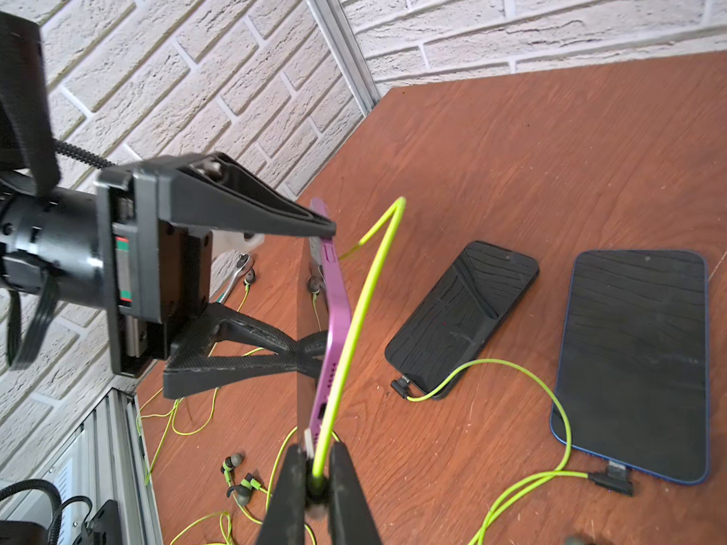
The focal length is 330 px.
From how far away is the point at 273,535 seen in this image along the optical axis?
0.189 ft

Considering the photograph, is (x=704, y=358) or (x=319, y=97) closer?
(x=704, y=358)

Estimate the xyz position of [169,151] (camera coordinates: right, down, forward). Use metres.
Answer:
(-0.313, -0.182, 0.497)

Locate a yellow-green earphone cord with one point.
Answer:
[360, 314]

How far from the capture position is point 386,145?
1.765 ft

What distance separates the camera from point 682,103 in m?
0.338

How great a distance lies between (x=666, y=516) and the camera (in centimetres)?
20.0

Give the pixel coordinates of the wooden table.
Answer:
(579, 154)

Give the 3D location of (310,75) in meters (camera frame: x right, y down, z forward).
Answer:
(-0.103, -0.343, 0.613)

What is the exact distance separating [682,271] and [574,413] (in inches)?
4.70

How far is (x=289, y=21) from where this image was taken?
56.3cm

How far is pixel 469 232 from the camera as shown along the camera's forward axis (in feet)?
1.194

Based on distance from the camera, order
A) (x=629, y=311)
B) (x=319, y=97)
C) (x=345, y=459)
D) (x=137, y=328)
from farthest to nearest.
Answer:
(x=319, y=97) > (x=629, y=311) > (x=137, y=328) > (x=345, y=459)

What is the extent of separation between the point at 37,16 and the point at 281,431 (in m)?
0.551

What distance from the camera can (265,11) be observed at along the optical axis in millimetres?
533

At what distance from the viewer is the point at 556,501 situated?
0.719ft

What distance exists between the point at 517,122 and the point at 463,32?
0.171 meters

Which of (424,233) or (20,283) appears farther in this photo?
(424,233)

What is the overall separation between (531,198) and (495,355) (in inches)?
6.24
